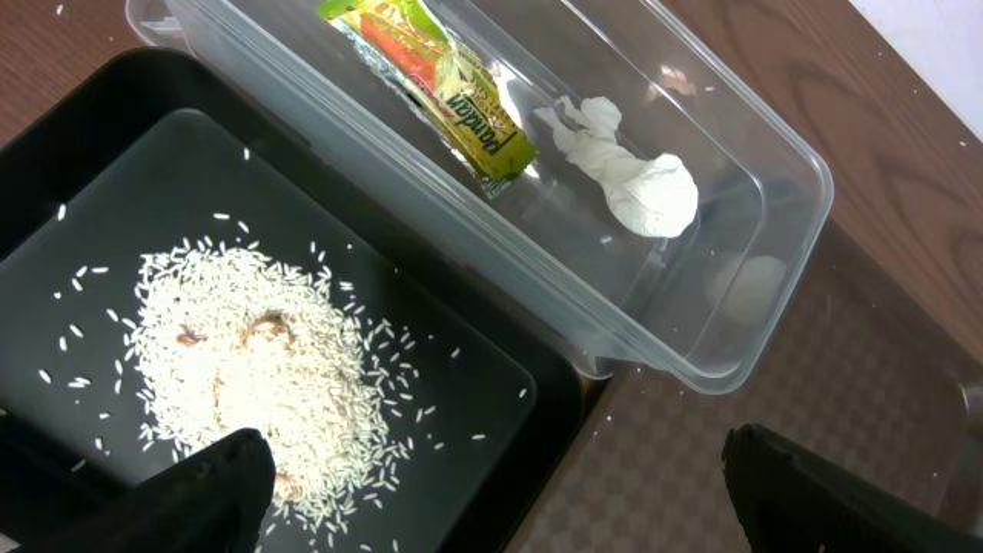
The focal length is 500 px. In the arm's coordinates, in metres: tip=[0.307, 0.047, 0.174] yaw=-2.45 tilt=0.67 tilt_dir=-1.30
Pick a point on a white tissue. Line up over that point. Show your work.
White tissue: at (650, 186)
Where the gripper would land: (386, 387)
Gap right in the image: about 0.134 m
Gap up in the image: about 0.110 m
Image right, in the arm's axes = (cos(yaw), sin(yaw)) = (cos(-2.45), sin(-2.45)) = (-0.770, -0.638)
Image up, in the arm's axes = (-sin(yaw), cos(yaw)) = (0.638, -0.770)
Move = gap right * image right + gap up * image up = 0.134 * (-0.770, -0.638) + 0.110 * (0.638, -0.770) = (-0.033, -0.170) m
Target = tip + move = (0.307, 0.047) + (-0.033, -0.170) = (0.274, -0.123) m
Length of the move = sqrt((-0.033)^2 + (-0.170)^2) = 0.173 m
Lined up already (within 0.02 m)? 0.173 >= 0.02, so no
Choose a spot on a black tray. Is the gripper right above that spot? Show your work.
Black tray: at (131, 154)
Where the gripper would land: (386, 387)
Gap right in the image: about -0.130 m
Gap up in the image: about 0.116 m
Image right, in the arm's axes = (cos(yaw), sin(yaw)) = (cos(-2.45), sin(-2.45)) = (-0.770, -0.638)
Image up, in the arm's axes = (-sin(yaw), cos(yaw)) = (0.638, -0.770)
Move = gap right * image right + gap up * image up = -0.130 * (-0.770, -0.638) + 0.116 * (0.638, -0.770) = (0.174, -0.006) m
Target = tip + move = (0.307, 0.047) + (0.174, -0.006) = (0.481, 0.041) m
Length of the move = sqrt(0.174^2 + (-0.006)^2) = 0.174 m
Lined up (within 0.02 m)? 0.174 >= 0.02, so no
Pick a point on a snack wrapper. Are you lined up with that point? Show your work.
Snack wrapper: at (410, 51)
Where the gripper would land: (386, 387)
Gap right in the image: about 0.003 m
Gap up in the image: about 0.182 m
Image right, in the arm's axes = (cos(yaw), sin(yaw)) = (cos(-2.45), sin(-2.45)) = (-0.770, -0.638)
Image up, in the arm's axes = (-sin(yaw), cos(yaw)) = (0.638, -0.770)
Move = gap right * image right + gap up * image up = 0.003 * (-0.770, -0.638) + 0.182 * (0.638, -0.770) = (0.114, -0.142) m
Target = tip + move = (0.307, 0.047) + (0.114, -0.142) = (0.421, -0.095) m
Length of the move = sqrt(0.114^2 + (-0.142)^2) = 0.182 m
Lined up (within 0.02 m)? 0.182 >= 0.02, so no
